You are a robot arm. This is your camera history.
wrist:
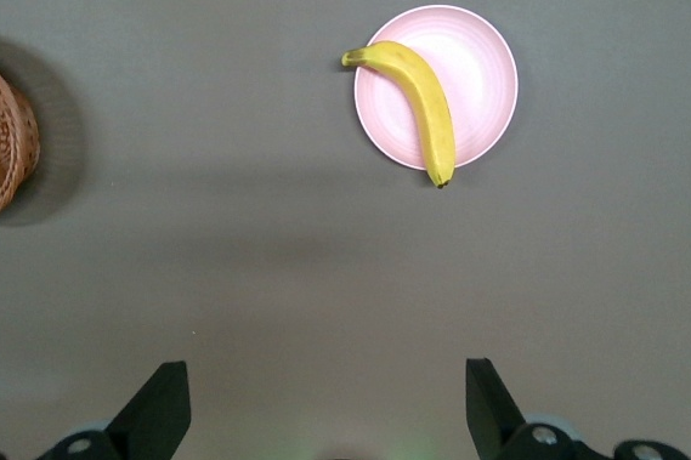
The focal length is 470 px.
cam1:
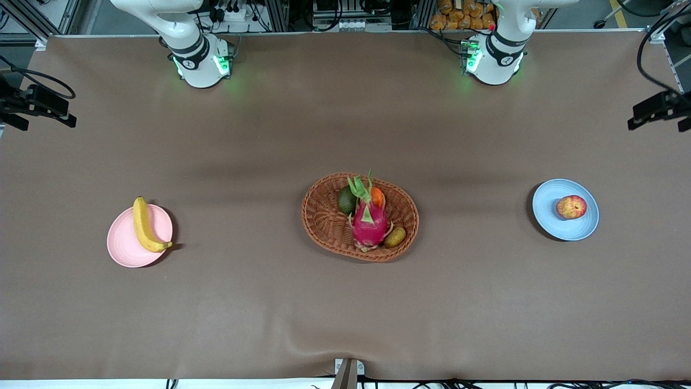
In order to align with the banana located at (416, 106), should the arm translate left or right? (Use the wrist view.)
Right, I think.
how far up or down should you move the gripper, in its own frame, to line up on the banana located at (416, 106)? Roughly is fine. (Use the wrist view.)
Moving 12 centimetres up aligns it.
